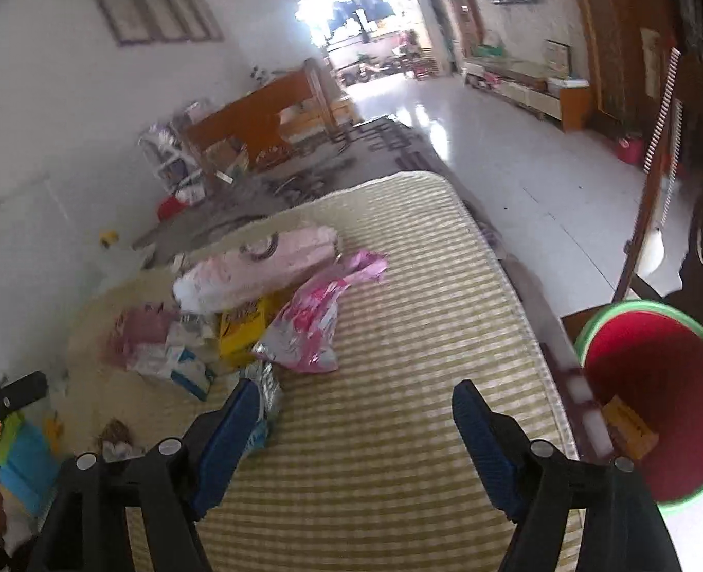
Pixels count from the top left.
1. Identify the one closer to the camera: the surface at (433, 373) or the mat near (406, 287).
the surface at (433, 373)
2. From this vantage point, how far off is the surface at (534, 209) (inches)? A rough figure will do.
54 inches
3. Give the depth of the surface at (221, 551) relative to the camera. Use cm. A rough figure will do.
17 centimeters
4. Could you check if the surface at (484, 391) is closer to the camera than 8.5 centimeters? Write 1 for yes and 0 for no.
0
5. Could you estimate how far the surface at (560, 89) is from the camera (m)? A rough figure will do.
1.61 meters
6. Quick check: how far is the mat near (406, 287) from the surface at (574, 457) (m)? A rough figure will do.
0.21 meters
